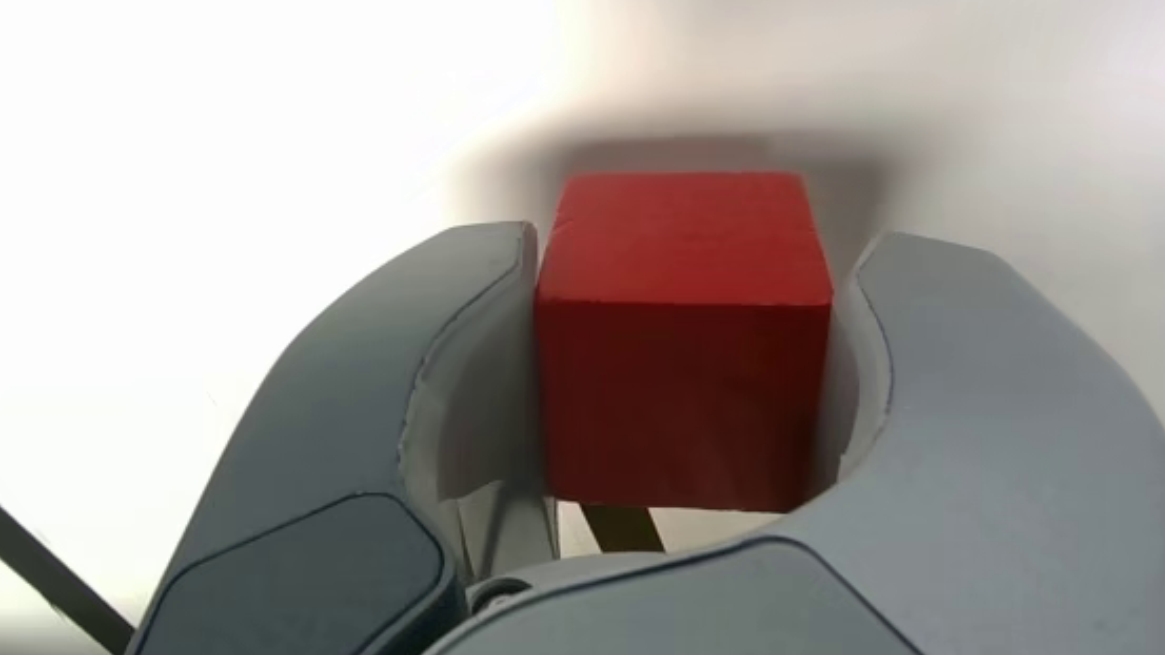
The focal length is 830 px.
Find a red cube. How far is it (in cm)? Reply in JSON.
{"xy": [681, 295], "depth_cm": 10.5}
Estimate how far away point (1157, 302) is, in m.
0.178
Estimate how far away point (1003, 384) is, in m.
0.075
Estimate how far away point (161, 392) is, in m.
0.216
